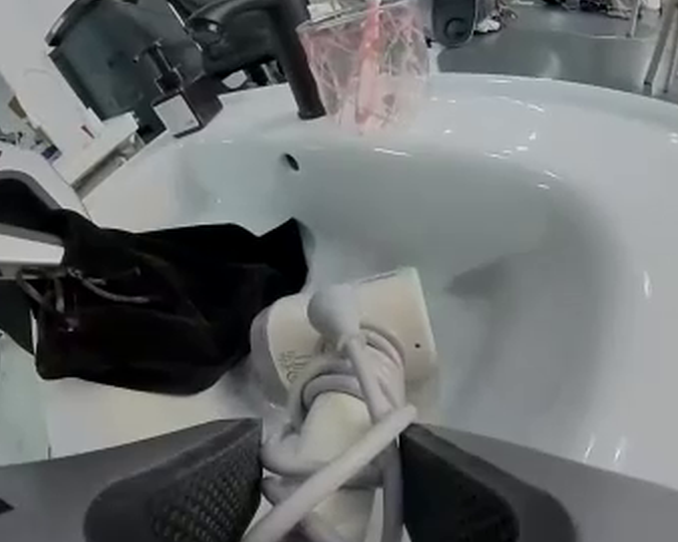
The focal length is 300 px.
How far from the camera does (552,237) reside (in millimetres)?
151

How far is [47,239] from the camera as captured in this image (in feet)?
0.483

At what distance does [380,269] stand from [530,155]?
0.533ft

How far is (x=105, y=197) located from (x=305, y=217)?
1.139ft

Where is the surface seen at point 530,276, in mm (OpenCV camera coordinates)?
(119, 3, 172)

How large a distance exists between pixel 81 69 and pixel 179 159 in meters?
1.434

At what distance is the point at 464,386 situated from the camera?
190 millimetres

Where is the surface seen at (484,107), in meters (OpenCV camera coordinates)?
(0.109, -0.122, 0.199)

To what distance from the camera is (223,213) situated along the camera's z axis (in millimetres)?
420

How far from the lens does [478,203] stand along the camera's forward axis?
18.8 centimetres

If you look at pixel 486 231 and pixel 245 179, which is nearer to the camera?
pixel 486 231

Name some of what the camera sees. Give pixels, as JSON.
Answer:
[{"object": "bag", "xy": [157, 306]}]

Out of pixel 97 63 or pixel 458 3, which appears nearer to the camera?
pixel 97 63

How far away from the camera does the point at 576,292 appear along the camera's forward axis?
0.411 ft

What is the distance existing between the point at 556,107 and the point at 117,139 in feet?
3.557

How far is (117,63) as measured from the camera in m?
1.030

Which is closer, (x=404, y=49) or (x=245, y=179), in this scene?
(x=404, y=49)

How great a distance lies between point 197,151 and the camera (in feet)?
1.249
